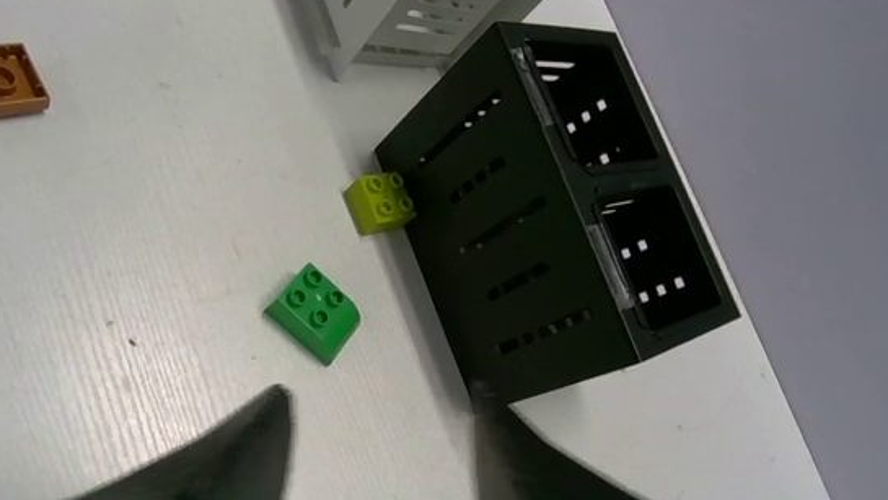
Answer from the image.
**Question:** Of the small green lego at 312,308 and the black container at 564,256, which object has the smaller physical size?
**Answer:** small green lego

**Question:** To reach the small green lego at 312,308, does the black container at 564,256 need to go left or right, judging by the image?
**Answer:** left

